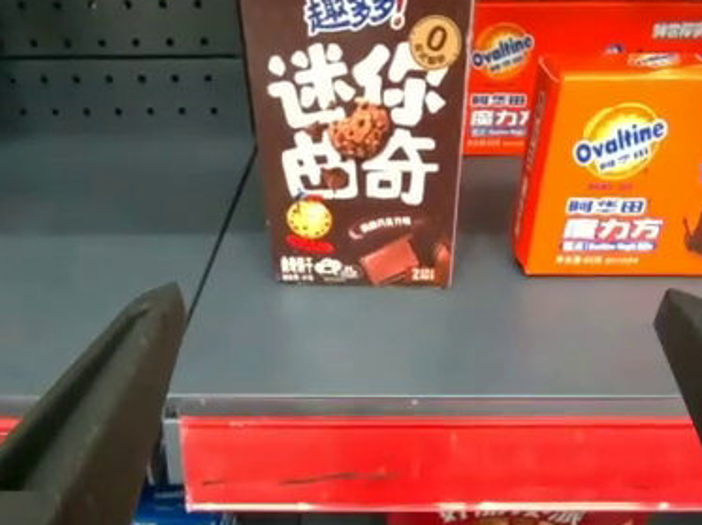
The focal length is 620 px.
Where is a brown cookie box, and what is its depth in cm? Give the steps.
Pixel: (354, 140)
Opposite edges: (256, 136), (460, 136)
Size in the image = 460 - 256 = 204 px
Real size ≈ 8.6 cm
Distance = focal length × real size / size in the image = 620 × 8.6 / 204 = 26.1 cm
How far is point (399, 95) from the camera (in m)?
0.25
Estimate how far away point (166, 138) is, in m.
0.46
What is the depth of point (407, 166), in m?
0.27
